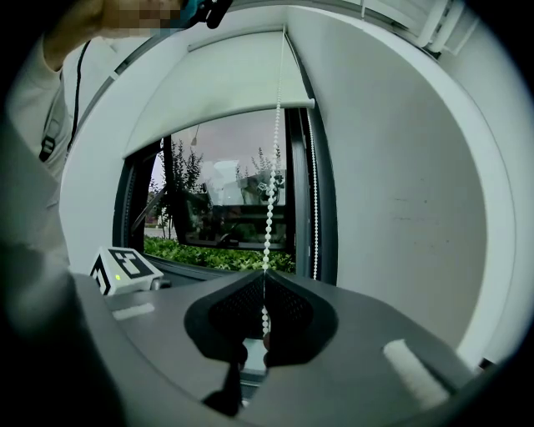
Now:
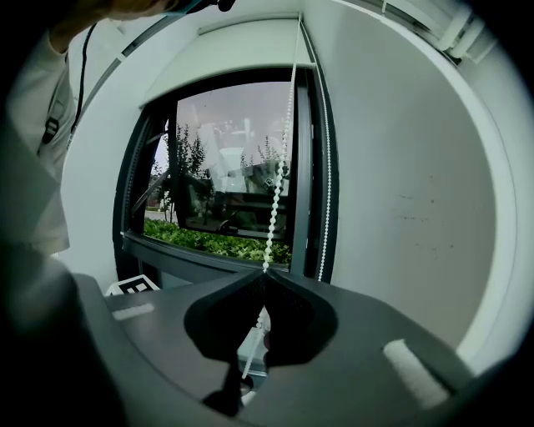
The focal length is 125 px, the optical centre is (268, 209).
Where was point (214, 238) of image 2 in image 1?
[214, 252]
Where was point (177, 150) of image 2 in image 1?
[172, 166]
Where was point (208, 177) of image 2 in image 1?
[204, 191]
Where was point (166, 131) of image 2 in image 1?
[161, 148]
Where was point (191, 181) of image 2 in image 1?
[188, 196]
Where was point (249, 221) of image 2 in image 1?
[249, 233]
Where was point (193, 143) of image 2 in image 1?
[187, 159]
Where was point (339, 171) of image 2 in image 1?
[334, 178]
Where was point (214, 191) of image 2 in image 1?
[212, 205]
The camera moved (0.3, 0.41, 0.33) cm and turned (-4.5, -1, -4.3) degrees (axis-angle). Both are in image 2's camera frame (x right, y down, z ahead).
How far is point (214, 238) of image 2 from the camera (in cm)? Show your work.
Same point in image 1: (214, 252)
Lens distortion: small
With the camera's turn undone = (214, 252) rotated by (4.5, 1, 4.3) degrees = (215, 237)
Disparity in x = 215 − 214 = 1 px, too small to triangulate
Depth by eye ≈ 78.5 cm
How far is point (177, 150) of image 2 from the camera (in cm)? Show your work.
Same point in image 1: (172, 166)
Lens distortion: too large to triangulate
Depth by eye ≈ 52.7 cm
